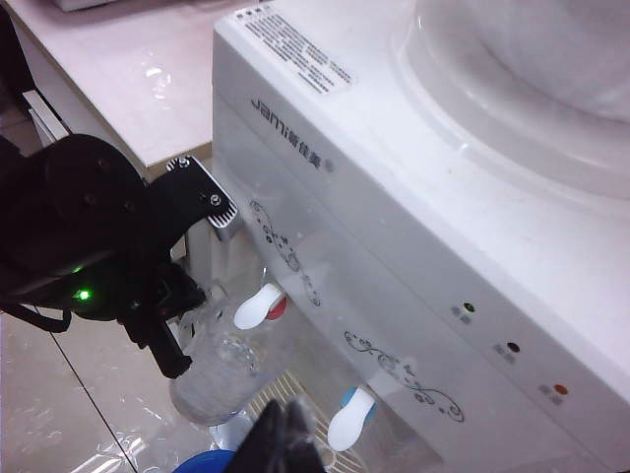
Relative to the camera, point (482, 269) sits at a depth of 0.188 m.
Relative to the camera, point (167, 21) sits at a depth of 0.599 m.
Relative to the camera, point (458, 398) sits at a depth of 0.237 m.
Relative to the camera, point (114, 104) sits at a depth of 0.490 m.
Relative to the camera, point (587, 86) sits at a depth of 0.189 m.
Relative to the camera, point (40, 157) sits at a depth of 0.200 m.
